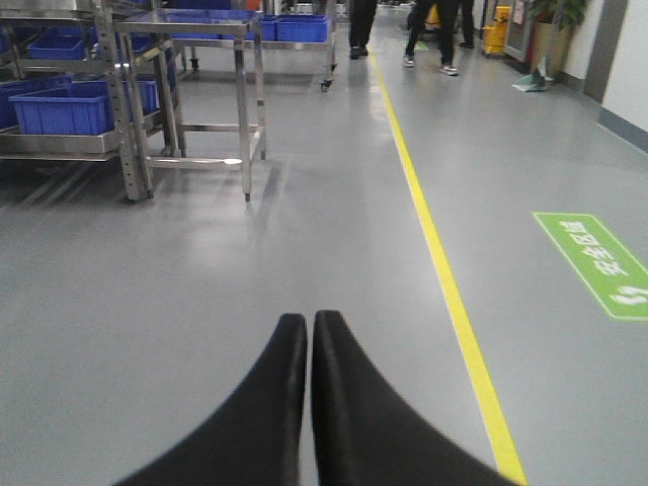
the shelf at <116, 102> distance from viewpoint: 205.2 cm
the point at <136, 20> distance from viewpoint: 203.1 cm
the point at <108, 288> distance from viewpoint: 170.9 cm
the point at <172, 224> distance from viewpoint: 212.0 cm
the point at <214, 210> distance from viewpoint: 224.7 cm
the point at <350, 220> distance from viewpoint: 217.9 cm
